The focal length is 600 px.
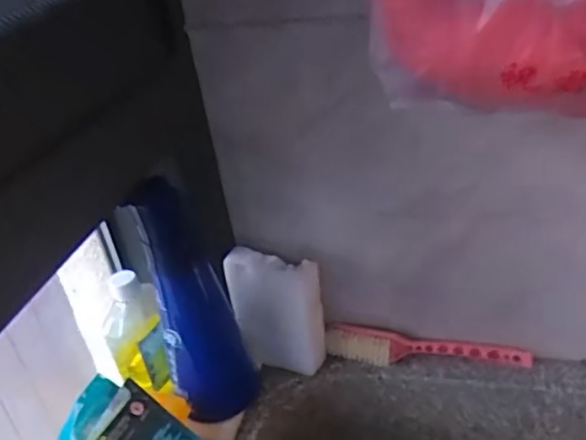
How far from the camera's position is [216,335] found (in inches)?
23.05

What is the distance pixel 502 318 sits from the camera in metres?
0.62

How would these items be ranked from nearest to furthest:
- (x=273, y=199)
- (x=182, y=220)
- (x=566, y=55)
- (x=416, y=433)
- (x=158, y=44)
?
(x=566, y=55) → (x=158, y=44) → (x=182, y=220) → (x=273, y=199) → (x=416, y=433)

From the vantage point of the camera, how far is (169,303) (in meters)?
0.55

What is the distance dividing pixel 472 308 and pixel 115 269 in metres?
0.38

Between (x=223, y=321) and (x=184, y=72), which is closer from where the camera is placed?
(x=184, y=72)

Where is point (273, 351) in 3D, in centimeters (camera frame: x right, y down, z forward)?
(-2.1, 14.2, 64.8)

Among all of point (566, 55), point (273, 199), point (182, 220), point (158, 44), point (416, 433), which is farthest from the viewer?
point (416, 433)

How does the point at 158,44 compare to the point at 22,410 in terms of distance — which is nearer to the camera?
the point at 158,44

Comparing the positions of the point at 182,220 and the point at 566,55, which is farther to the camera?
the point at 182,220

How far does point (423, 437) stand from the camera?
0.69 meters

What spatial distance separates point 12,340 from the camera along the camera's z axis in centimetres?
72.7

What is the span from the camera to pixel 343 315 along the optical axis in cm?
67.5

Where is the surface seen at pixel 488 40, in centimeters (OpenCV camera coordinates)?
(9.8, -9.0, 29.7)

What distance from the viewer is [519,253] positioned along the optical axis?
56.4 cm

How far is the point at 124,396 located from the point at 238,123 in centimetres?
31.8

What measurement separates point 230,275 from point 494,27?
39.5cm

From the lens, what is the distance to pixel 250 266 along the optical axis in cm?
60.5

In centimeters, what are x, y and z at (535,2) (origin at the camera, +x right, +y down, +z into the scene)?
(11.6, -10.3, 28.0)

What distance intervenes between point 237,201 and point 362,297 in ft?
0.57

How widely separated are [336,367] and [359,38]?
0.35m

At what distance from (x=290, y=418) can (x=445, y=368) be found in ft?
0.59

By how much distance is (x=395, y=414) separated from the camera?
684 millimetres
